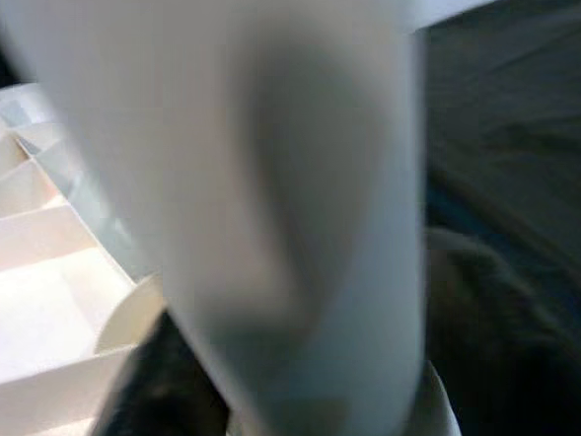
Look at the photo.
How far from the spot at (53, 345) is the spot at (435, 430)?
(1) 251 mm
(2) 179 mm
2
camera to the spot at (461, 417) distance pls
(1) 44 mm
(2) 66 mm
2
The spot at (12, 353) or the spot at (272, 192): which one is nearer the camera?
(1) the spot at (12, 353)
(2) the spot at (272, 192)
2
Tell me if the spot at (53, 345) is beyond 80 mm from the camera.
(1) No
(2) Yes
2
Taking 50 mm as the threshold, is the spot at (263, 43) beyond it from the camera?
(1) No
(2) Yes
2
